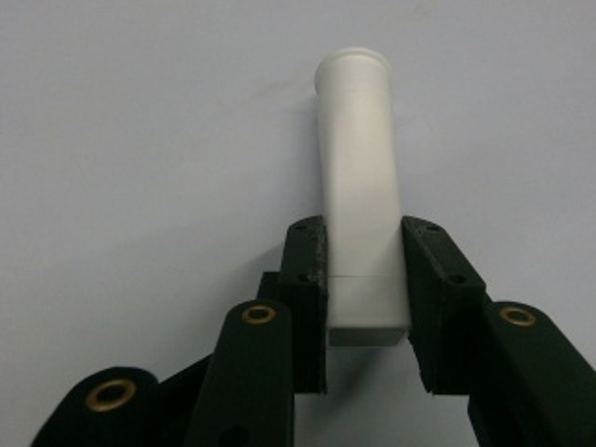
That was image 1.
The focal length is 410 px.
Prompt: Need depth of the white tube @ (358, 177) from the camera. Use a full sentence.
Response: The white tube @ (358, 177) lies at roughly 0.101 meters from the camera.

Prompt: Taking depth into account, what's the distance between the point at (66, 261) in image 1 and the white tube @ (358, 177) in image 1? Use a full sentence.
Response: Measured point to point, the point at (66, 261) in image 1 and the white tube @ (358, 177) in image 1 are 0.094 meters apart.

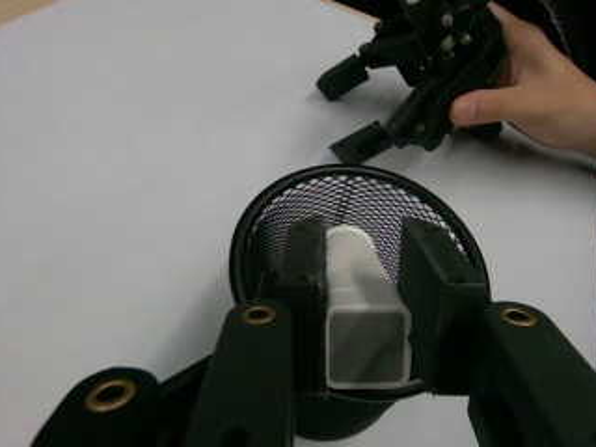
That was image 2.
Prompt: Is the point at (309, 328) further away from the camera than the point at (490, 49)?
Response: no

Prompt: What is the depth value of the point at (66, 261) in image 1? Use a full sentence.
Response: Measured from the camera, the point at (66, 261) in image 1 is 0.130 meters away.

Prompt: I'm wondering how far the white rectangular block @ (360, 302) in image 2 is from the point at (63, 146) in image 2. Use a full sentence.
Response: A straight line from the point at (63, 146) in image 2 to the white rectangular block @ (360, 302) in image 2 would be 0.275 meters long.

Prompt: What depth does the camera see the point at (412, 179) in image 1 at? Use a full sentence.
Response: The distance from the camera to the point at (412, 179) in image 1 is 0.140 meters.

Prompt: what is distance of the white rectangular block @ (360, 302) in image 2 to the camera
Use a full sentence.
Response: The depth of the white rectangular block @ (360, 302) in image 2 is 0.088 meters.

